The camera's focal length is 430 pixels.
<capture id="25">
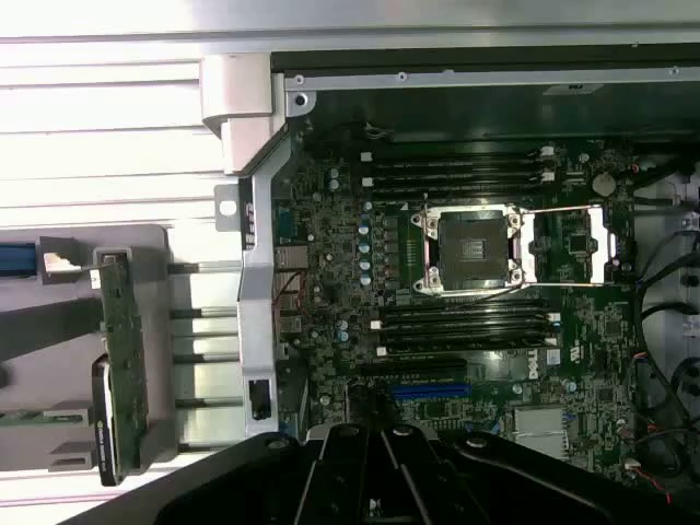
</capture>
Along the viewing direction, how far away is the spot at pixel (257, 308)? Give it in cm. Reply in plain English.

I'd estimate 20.9 cm.

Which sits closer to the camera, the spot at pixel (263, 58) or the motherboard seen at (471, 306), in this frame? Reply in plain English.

That would be the spot at pixel (263, 58).

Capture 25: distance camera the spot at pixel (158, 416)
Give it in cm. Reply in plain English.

Roughly 37.2 cm from the viewpoint.

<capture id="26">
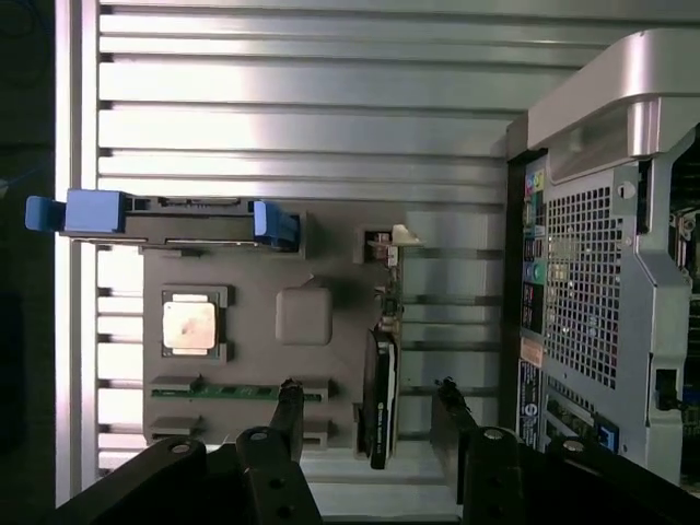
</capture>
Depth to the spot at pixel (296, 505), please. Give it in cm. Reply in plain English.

It's about 7.4 cm away.

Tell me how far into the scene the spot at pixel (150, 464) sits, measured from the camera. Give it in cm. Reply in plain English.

I'd say 8.9 cm.

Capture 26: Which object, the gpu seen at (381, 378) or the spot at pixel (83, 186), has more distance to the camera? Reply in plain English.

The spot at pixel (83, 186) is more distant.

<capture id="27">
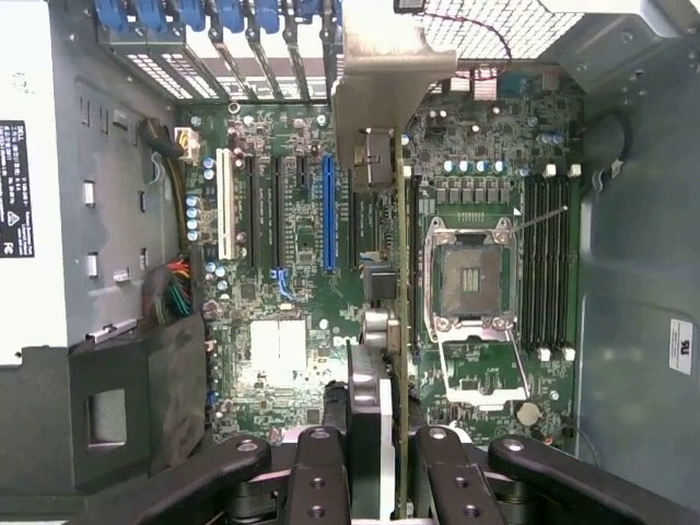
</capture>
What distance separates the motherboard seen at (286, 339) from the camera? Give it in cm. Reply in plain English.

Roughly 35.1 cm from the viewpoint.

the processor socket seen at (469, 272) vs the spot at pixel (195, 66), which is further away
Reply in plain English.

It would be the processor socket seen at (469, 272).

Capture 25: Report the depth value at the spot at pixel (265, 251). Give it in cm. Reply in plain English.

I'd estimate 22.3 cm.

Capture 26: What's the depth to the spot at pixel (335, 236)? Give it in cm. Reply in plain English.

Looks like 36.3 cm.

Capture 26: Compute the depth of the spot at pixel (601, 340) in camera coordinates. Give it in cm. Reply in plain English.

Close to 24.2 cm.

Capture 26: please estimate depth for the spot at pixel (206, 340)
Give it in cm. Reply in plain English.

34.8 cm from the camera.

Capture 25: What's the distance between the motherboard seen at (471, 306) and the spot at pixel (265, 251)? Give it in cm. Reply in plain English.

The distance is about 20.7 cm.

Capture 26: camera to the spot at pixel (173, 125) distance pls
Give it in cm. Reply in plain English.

Depth: 36.7 cm.

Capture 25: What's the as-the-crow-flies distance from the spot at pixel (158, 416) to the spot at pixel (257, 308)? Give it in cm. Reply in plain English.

Just about 23.1 cm.

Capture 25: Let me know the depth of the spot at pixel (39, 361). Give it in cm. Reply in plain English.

Somewhere near 36.7 cm.

